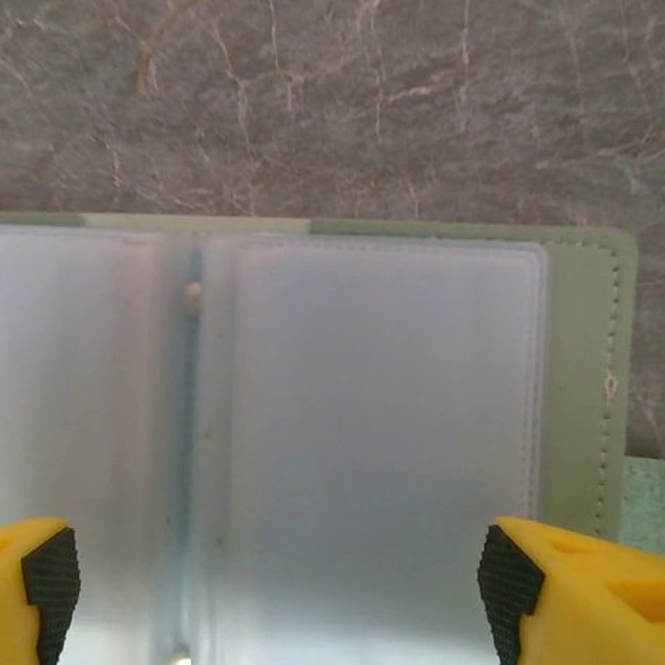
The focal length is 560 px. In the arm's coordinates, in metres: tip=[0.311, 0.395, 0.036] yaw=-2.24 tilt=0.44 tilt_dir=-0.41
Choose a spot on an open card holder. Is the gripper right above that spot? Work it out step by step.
Open card holder: pixel (228, 425)
Spot straight below the gripper: (283, 525)
Error right in the picture ≈ -0.011 m
Error up in the picture ≈ 0.018 m
Picture right, in the arm's axes = (cos(yaw), sin(yaw)) = (cos(-2.24), sin(-2.24)) = (-0.620, -0.784)
Picture up, in the arm's axes = (-sin(yaw), cos(yaw)) = (0.784, -0.620)
Move = error right × picture right + error up × picture up = -0.011 × (-0.620, -0.784) + 0.018 × (0.784, -0.620) = (0.021, -0.003) m
Goal = tip + move = (0.311, 0.395) + (0.021, -0.003) = (0.332, 0.392) m
Distance to move = √(0.021² + (-0.003)²) = 0.021 m
Lined up (within 0.02 m)? 0.021 ≥ 0.02, so no
